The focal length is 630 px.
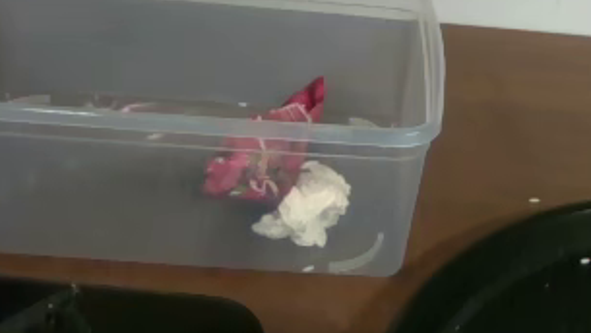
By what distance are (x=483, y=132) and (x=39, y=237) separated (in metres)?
0.29

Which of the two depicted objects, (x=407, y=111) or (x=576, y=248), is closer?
(x=576, y=248)

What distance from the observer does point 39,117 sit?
283 millimetres

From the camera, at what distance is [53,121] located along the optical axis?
0.926 ft

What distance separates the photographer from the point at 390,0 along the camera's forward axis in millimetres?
401

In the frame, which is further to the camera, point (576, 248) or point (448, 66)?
point (448, 66)

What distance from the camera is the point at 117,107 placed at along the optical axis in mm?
476

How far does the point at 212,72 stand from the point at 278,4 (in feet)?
0.24

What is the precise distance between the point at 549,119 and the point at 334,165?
10.16 inches

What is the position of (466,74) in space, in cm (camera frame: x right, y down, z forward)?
(14.5, -7.8, 51.6)

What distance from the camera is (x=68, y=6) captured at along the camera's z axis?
444 millimetres

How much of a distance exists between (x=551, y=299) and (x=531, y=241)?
32 millimetres

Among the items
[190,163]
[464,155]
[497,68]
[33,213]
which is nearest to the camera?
[190,163]

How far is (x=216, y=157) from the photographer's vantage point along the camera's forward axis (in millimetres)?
282

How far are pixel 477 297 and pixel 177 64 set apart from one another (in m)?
0.26

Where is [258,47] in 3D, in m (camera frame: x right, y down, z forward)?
(-0.024, -0.082, 0.437)

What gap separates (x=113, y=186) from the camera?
30.3 centimetres

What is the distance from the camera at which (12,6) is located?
0.45 m

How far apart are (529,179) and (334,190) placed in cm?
17.9

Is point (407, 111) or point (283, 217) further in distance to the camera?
point (407, 111)

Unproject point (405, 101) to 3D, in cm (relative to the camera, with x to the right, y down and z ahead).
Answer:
(7.1, -4.1, 39.4)

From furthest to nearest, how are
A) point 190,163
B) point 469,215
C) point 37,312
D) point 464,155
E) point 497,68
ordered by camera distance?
1. point 497,68
2. point 464,155
3. point 469,215
4. point 190,163
5. point 37,312

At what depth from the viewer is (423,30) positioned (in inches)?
14.30
